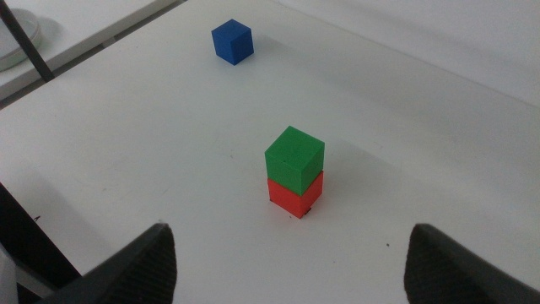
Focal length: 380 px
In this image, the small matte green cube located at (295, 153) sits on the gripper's right.
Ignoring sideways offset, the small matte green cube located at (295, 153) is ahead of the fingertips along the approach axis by 30.1 cm.
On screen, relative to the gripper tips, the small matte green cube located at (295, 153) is higher.
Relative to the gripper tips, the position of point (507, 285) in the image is lower.
